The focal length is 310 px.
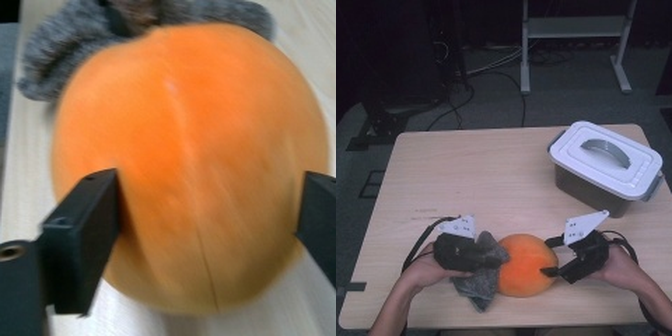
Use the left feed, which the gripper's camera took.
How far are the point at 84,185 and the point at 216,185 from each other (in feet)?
0.121

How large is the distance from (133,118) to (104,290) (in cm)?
10.6

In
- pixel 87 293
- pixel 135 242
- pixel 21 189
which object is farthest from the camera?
pixel 21 189

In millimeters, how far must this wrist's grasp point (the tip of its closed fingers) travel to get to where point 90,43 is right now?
108

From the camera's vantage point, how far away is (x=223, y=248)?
0.091m

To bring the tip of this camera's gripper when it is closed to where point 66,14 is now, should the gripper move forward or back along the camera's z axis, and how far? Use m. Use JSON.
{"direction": "forward", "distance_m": 0.053}

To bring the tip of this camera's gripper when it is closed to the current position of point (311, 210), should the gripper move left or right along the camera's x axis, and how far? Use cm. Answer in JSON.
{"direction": "right", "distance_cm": 2.9}

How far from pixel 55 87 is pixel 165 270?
5.81 inches

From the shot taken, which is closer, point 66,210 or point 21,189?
point 66,210

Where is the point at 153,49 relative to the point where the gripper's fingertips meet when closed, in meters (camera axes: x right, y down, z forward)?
(-0.018, -0.051, 0.002)

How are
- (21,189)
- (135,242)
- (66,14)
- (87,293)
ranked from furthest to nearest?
1. (21,189)
2. (66,14)
3. (135,242)
4. (87,293)

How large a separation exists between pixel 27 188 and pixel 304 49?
9.39 inches

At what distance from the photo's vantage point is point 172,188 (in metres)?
0.084

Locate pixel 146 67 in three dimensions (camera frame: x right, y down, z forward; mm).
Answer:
(-7, -30, 93)

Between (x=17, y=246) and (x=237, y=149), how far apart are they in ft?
0.231

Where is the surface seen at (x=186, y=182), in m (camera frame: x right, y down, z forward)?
(0.005, 0.004, 0.083)

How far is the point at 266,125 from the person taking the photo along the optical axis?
0.321 feet

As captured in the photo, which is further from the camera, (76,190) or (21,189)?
(21,189)

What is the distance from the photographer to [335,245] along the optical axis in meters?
0.077

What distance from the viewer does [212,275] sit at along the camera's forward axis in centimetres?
9.8

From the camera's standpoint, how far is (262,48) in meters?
0.103

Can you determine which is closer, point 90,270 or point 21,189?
point 90,270

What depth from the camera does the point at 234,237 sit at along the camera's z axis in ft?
0.287

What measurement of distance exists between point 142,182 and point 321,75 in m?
0.207

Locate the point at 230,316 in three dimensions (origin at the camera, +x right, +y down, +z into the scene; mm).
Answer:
(30, 72, 146)

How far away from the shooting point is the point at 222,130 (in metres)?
0.100

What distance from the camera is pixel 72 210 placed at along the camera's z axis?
0.234ft
